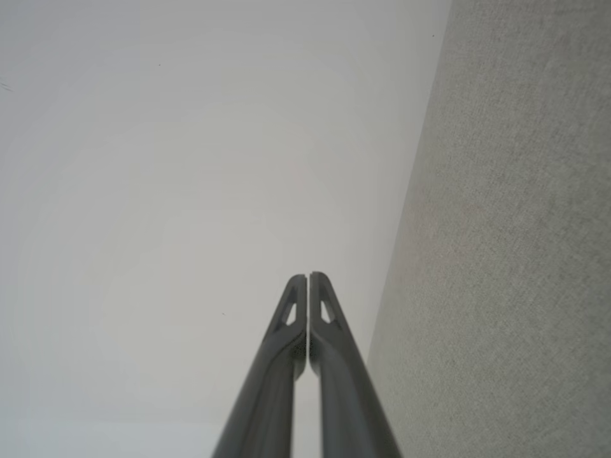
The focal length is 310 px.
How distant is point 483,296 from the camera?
0.215 meters

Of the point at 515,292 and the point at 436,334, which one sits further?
the point at 436,334

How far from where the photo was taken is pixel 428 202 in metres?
0.316

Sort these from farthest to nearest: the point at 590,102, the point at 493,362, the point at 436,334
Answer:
the point at 436,334 > the point at 493,362 > the point at 590,102

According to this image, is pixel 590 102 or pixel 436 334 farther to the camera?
pixel 436 334

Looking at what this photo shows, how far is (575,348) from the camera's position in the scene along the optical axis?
0.476ft

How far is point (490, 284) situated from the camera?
0.208 metres

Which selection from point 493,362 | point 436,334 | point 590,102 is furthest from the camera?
point 436,334

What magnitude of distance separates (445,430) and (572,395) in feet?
0.493

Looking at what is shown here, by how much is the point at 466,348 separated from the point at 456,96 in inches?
8.18

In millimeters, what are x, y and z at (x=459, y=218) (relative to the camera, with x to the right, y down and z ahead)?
(122, -8, 248)

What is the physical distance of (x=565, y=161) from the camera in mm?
151

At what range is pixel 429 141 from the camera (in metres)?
0.324

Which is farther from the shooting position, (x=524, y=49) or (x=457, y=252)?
(x=457, y=252)

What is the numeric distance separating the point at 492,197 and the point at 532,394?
0.119 meters

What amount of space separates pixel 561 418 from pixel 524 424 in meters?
0.030

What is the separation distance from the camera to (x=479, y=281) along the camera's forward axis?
0.219 meters

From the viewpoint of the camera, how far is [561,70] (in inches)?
6.02

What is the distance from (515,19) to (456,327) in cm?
21.7

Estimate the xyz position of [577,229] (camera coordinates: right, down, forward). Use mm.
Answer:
(128, 0, 144)

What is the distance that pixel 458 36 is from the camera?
27.1 centimetres

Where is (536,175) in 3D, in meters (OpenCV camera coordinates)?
(0.127, -0.029, 0.169)

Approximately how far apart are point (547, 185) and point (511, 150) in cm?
3.8
